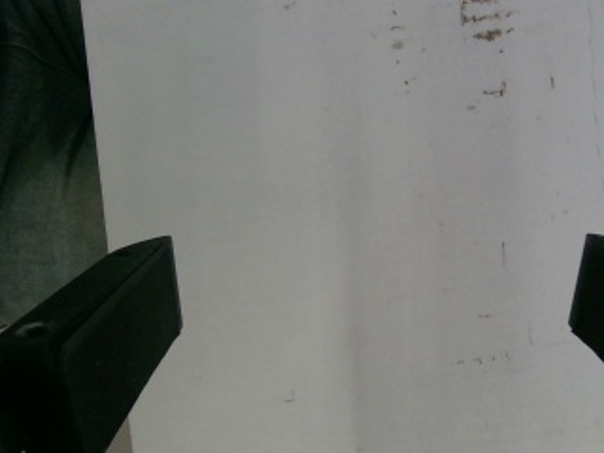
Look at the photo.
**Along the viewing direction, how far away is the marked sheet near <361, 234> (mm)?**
Roughly 243 mm.

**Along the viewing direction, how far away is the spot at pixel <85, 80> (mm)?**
Roughly 415 mm.

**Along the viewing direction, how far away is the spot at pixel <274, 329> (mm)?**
Roughly 249 mm.

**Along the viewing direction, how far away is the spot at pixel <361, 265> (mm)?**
Roughly 244 mm.

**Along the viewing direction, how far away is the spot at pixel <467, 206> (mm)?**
Roughly 238 mm.

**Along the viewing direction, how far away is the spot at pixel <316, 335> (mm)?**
Roughly 248 mm.

